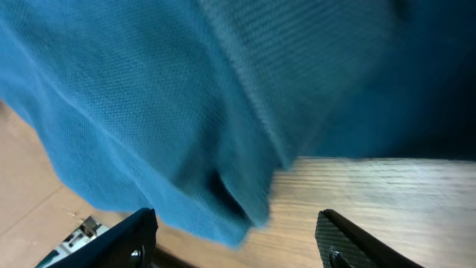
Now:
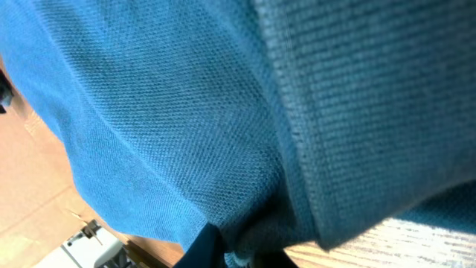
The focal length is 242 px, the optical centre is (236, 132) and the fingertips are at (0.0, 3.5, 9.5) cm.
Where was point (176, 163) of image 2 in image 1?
[128, 122]
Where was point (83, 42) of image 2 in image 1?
[26, 16]
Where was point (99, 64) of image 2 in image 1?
[43, 36]
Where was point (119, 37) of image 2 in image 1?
[60, 9]
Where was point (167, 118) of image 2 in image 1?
[114, 81]
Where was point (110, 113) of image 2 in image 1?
[61, 83]
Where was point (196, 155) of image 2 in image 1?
[144, 112]
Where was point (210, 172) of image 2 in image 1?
[160, 128]
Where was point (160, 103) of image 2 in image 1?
[105, 67]
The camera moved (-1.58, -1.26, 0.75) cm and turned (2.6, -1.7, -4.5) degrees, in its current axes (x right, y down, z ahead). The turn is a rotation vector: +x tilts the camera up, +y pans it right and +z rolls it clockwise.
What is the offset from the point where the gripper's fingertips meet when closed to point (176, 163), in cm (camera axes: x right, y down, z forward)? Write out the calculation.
In image 1: (128, 122)
Lens distortion: small
With the camera's turn undone = (128, 122) rotated by (-2.6, 1.7, 4.5) degrees = (137, 125)
Shift in x = 137 - 176 = -39 px
Pixels from centre = 137 - 236 = -99 px
Depth = (focal length * move right - pixels from centre * move ahead) / shift = (242 * (-1.58) - (-99) * 0.75) / (-39) = (-382.36 - (-74.25)) / (-39) = -308.11 / (-39) = 7.9 cm
Right of the camera = (x - centre x) * depth / focal length = (176 - 236) * 7.9 / 242 = -2.0 cm
Down from the camera = (y - centre y) * depth / focal length = (163 - 132) * 7.9 / 242 = 1.0 cm
From the fingertips = (right, down, depth) - fingertips = (-2.0, 1.0, 7.9) - (0.0, 3.5, 9.5) = (-2.0, -2.5, -1.6) cm
Between the fingers? no
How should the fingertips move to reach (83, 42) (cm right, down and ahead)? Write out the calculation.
In image 1: (26, 16)
Lens distortion: small
With the camera's turn undone = (26, 16) rotated by (-2.6, 1.7, 4.5) degrees = (51, 17)
Shift in x = 51 - 83 = -32 px
Pixels from centre = 51 - 236 = -185 px
Depth = (focal length * move right - pixels from centre * move ahead) / shift = (242 * (-1.58) - (-185) * 0.75) / (-32) = (-382.36 - (-138.75)) / (-32) = -243.61 / (-32) = 7.6 cm
Right of the camera = (x - centre x) * depth / focal length = (83 - 236) * 7.6 / 242 = -4.8 cm
Down from the camera = (y - centre y) * depth / focal length = (42 - 132) * 7.6 / 242 = -2.8 cm
From the fingertips = (right, down, depth) - fingertips = (-4.8, -2.8, 7.6) - (0.0, 3.5, 9.5) = (-4.8, -6.3, -1.9) cm
Between the fingers? no
